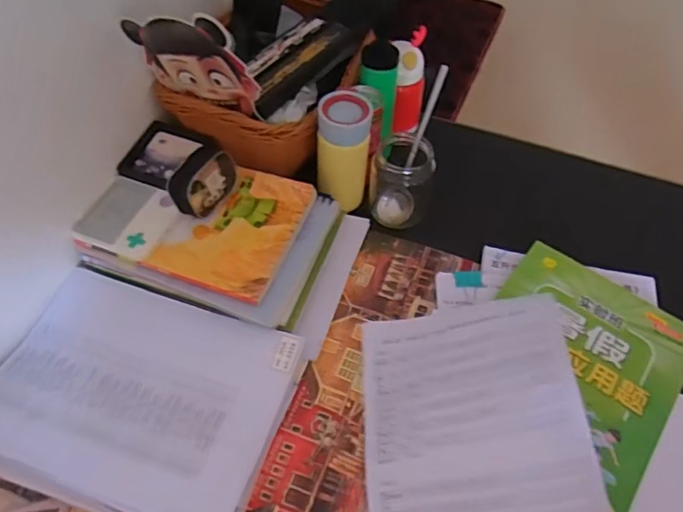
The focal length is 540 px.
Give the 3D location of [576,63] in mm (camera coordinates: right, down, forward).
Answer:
(699, -574, 1616)

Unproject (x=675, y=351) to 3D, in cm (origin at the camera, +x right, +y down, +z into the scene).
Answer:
(36.2, 10.4, 59.0)

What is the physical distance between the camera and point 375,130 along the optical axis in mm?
681

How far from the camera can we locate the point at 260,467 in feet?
1.76

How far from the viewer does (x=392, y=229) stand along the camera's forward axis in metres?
0.71

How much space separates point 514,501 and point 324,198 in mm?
383

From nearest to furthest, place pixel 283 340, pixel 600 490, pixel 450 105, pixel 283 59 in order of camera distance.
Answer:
pixel 600 490
pixel 283 340
pixel 283 59
pixel 450 105

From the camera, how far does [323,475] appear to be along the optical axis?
1.758 feet

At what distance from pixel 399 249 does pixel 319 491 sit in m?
0.30

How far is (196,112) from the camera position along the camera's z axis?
26.22 inches

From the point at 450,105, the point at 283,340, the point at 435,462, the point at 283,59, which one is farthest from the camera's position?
the point at 450,105

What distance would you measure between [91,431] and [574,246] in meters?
0.74

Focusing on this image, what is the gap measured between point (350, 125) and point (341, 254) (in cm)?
15.7

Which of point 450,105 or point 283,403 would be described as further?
point 450,105

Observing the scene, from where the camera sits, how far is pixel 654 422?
54.7cm

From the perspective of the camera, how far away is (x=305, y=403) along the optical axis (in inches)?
22.76

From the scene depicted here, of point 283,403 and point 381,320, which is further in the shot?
point 381,320

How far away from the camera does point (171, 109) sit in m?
0.68

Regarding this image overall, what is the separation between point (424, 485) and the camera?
1.643 feet

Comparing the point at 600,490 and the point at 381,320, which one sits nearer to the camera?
the point at 600,490

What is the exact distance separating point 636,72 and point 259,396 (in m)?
1.47

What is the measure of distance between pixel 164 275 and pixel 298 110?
253mm

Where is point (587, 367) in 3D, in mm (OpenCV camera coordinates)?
(263, 119, 579)
